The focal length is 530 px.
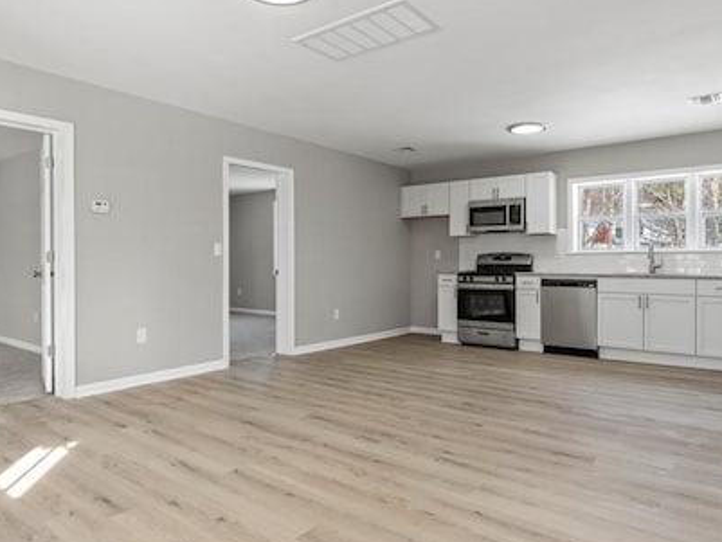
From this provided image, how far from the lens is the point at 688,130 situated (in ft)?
17.8

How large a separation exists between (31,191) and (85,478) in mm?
4848

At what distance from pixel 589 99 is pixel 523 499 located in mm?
3432

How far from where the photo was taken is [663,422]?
11.0 feet

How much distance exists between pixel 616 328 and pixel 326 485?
4164mm

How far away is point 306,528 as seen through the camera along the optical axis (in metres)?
2.04

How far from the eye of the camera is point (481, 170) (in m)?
7.10

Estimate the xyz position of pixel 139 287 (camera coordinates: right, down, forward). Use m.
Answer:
(-1.84, 0.13, 4.44)

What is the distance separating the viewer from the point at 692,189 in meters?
5.60

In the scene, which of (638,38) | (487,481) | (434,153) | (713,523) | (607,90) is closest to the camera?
(713,523)

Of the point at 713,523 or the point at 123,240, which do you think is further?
the point at 123,240

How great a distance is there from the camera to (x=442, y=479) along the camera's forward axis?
97.1 inches

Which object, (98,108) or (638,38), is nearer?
(638,38)

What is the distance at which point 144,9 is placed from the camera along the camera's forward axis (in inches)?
113

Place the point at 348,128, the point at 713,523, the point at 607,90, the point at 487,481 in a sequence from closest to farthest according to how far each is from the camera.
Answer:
the point at 713,523 < the point at 487,481 < the point at 607,90 < the point at 348,128

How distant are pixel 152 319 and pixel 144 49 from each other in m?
2.19

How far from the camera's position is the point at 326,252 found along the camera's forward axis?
20.6ft

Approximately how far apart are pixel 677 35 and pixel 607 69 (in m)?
0.57

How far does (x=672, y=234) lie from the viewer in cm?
576

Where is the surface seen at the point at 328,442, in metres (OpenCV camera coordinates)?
(-0.18, 0.96, 3.00)

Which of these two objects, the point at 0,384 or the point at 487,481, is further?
the point at 0,384

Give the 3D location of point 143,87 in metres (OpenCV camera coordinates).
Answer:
(-1.72, -1.45, 4.18)

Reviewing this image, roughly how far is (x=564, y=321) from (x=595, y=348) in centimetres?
41
